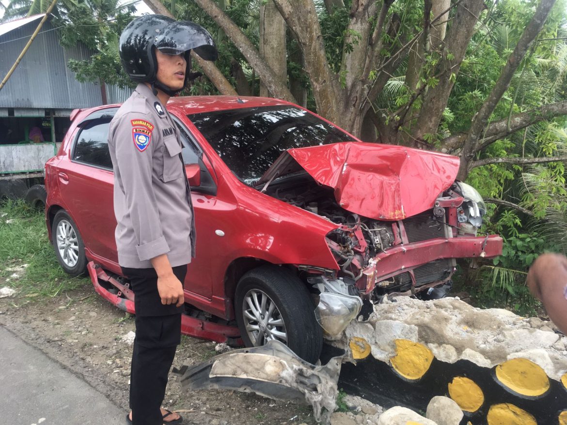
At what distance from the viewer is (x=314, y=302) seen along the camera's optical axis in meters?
2.98

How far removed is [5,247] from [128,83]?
4603 millimetres

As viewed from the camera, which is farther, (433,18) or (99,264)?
(433,18)

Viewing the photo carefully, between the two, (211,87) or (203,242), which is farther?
(211,87)

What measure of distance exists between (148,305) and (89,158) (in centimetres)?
258

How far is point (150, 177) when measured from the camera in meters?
2.04

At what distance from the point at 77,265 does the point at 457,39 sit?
4581 mm

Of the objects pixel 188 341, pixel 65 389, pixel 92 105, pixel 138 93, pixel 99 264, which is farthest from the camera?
pixel 92 105

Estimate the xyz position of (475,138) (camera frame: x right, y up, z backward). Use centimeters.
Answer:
(195, 75, -479)

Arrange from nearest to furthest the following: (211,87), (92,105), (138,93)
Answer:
(138,93)
(211,87)
(92,105)

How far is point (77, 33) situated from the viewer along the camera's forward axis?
9.63m

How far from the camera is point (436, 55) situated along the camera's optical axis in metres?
4.98

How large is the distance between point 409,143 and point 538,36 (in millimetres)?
1846

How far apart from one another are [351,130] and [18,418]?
14.2ft

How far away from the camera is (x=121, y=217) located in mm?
2188

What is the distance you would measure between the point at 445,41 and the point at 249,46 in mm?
2377

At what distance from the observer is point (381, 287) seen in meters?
3.21

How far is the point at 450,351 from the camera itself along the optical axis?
9.55ft

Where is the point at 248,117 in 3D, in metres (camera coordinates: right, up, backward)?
(-0.29, 0.79, -3.90)

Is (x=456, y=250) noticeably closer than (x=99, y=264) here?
Yes

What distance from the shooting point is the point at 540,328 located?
3.04m

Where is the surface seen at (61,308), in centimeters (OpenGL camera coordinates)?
(-207, -90, -439)

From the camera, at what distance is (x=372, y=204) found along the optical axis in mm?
3125
